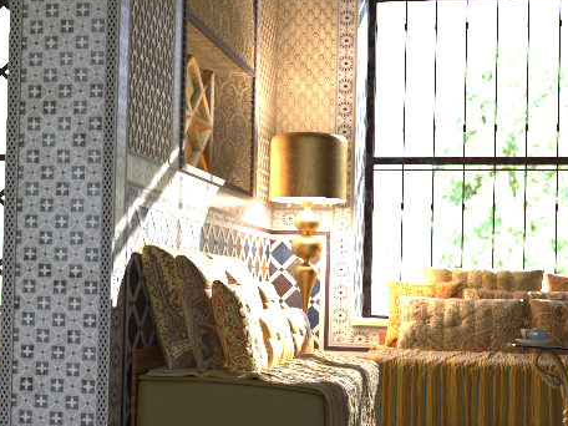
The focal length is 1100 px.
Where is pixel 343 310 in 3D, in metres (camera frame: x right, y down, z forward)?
(0.61, 1.01, 11.31)

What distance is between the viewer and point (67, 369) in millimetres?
6580

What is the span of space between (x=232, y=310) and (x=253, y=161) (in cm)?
369

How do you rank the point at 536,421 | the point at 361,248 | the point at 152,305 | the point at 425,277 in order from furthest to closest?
the point at 361,248 > the point at 425,277 > the point at 536,421 > the point at 152,305

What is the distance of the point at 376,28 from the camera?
41.0 ft

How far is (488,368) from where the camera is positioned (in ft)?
31.9

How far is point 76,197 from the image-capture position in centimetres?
665

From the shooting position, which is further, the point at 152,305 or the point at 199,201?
the point at 199,201

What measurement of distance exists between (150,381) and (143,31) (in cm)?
228

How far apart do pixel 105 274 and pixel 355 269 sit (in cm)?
530

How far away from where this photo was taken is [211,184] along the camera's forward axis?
9.00m

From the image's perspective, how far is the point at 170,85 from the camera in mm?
7833

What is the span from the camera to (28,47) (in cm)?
678

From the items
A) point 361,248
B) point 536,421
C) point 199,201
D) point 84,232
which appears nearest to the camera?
point 84,232

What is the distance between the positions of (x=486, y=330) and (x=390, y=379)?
3.53ft

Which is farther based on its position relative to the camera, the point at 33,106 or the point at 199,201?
the point at 199,201

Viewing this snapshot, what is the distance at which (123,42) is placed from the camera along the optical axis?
687cm

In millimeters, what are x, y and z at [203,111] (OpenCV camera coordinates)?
(-715, -898, 9847)

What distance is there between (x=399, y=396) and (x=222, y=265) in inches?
94.8

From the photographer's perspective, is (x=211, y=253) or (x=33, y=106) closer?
(x=33, y=106)

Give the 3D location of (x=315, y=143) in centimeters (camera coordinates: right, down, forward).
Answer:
(30, -64, 1036)

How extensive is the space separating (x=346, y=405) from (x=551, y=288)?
430 cm

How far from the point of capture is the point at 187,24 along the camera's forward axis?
26.9 ft
